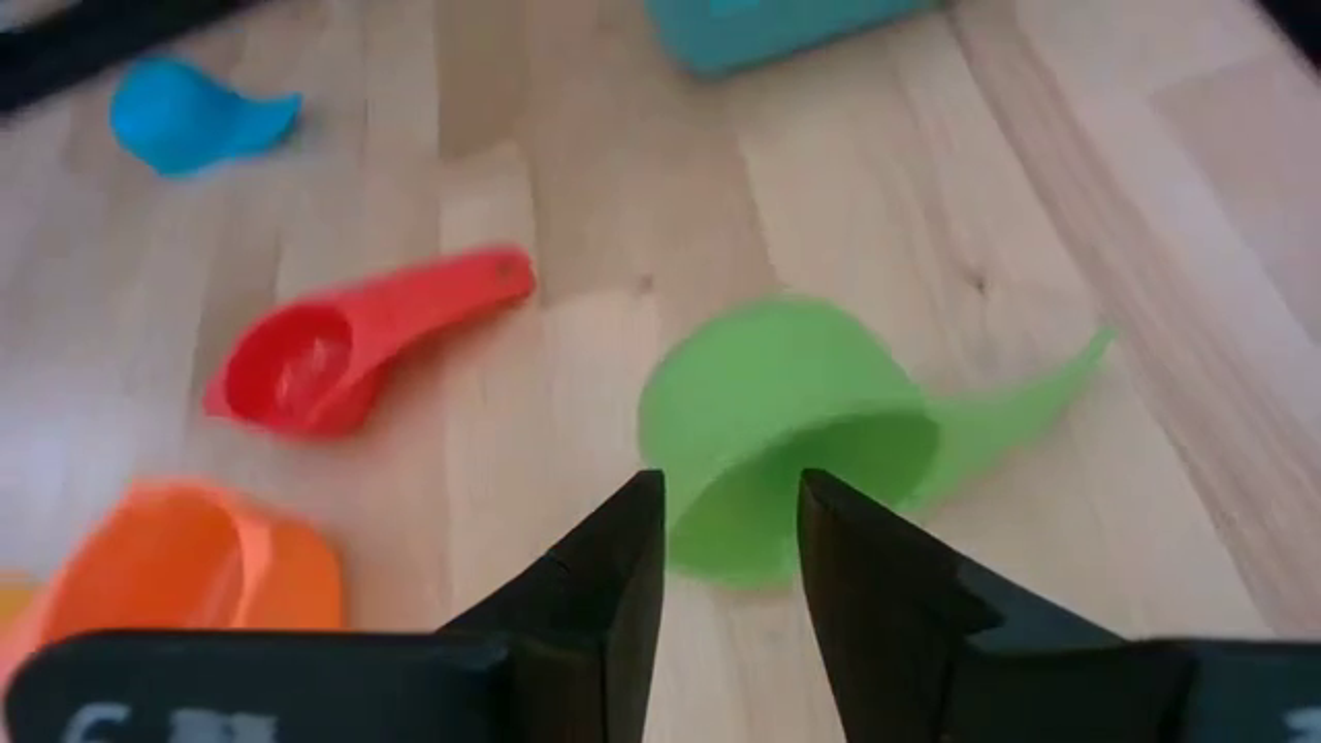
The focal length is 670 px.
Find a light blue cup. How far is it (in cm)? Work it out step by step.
Location: (186, 122)
Edge pixels: (185, 175), (213, 80)
Size in pixels = √((213 - 185)² + (175 - 80)²) = 99 px
True size ≈ 5.8 cm
Depth = focal length · true size / size in pixels = 670 · 5.8 / 99 = 39.3 cm
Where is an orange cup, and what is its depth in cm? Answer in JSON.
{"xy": [190, 564], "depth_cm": 25.0}
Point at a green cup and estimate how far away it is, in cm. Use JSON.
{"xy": [781, 395], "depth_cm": 15.0}
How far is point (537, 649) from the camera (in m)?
0.040
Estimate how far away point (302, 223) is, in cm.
34.3
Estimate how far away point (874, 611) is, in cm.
7.5
